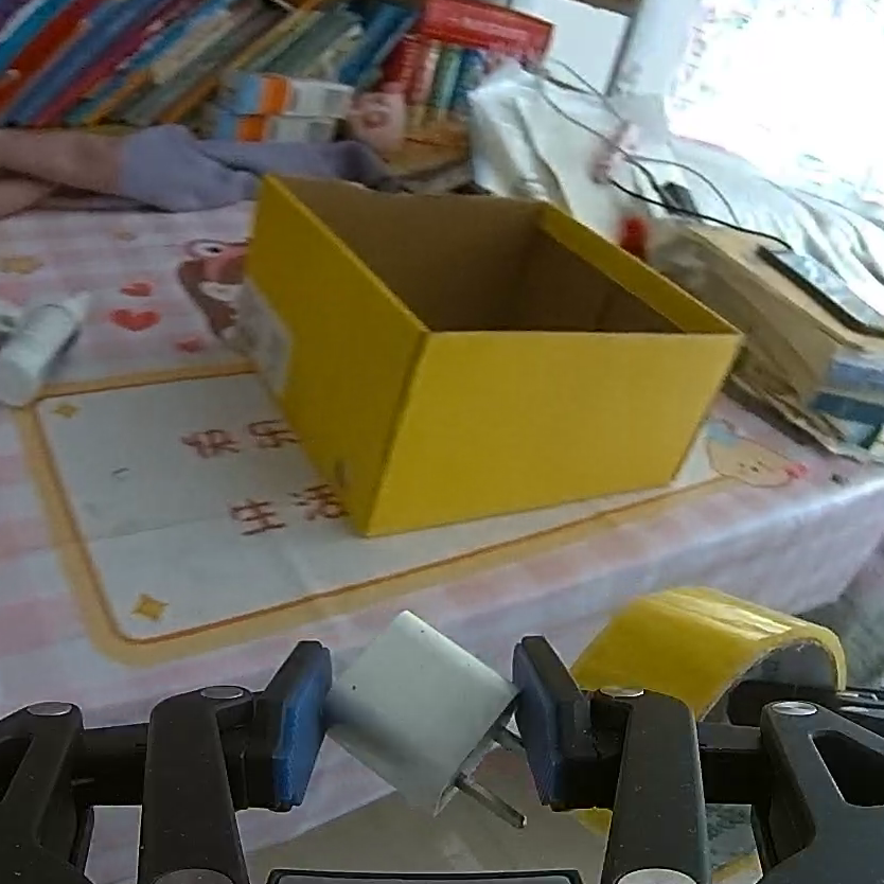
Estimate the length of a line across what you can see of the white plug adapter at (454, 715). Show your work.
True size ≈ 2.5 cm
Opposite edges: (399, 794), (488, 667)
Size in pixels = √((488 - 399)² + (794 - 667)²) = 155 px
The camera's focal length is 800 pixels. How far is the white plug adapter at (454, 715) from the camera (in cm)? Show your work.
Depth = focal length · true size / size in pixels = 800 · 2.5 / 155 = 12.9 cm
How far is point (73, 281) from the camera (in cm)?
53.0
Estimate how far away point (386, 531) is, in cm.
39.5
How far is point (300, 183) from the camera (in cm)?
47.6
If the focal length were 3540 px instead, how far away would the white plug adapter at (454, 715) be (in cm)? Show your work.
Depth = focal length · true size / size in pixels = 3540 · 2.5 / 155 = 57.1 cm
